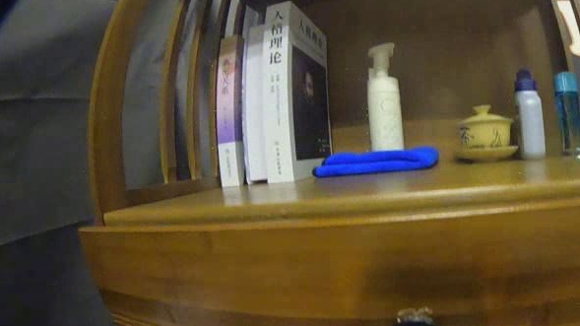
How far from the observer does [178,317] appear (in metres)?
0.199

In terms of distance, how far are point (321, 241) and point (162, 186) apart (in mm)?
254

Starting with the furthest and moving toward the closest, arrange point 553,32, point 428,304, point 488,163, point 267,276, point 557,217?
1. point 553,32
2. point 488,163
3. point 267,276
4. point 428,304
5. point 557,217

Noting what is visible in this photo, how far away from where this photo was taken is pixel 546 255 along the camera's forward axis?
11.1 cm

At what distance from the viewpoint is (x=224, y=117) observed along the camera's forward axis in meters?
0.430

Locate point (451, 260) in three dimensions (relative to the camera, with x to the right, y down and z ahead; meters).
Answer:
(0.074, 0.053, 0.130)

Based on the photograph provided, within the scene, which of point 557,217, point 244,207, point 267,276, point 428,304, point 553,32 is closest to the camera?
point 557,217

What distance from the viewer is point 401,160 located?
34.1 centimetres

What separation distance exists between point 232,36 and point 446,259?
428 mm

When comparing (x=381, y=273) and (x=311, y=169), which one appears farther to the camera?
(x=311, y=169)

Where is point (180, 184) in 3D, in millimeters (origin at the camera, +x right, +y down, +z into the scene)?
(-135, 24, 375)

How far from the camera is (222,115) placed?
431mm

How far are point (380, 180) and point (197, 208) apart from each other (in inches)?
5.68

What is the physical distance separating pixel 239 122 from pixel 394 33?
0.302 metres

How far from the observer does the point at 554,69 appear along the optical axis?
1.246 feet

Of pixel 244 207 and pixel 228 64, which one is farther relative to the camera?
pixel 228 64

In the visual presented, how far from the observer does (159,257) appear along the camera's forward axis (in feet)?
0.657

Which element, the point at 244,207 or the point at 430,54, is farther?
the point at 430,54

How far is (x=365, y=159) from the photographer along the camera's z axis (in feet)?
1.189

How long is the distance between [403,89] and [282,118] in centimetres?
22.7

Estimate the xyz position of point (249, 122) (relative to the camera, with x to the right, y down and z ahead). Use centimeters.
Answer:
(-5.4, -5.8, 40.8)

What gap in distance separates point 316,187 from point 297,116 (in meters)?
0.163

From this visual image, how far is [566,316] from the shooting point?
0.336 ft
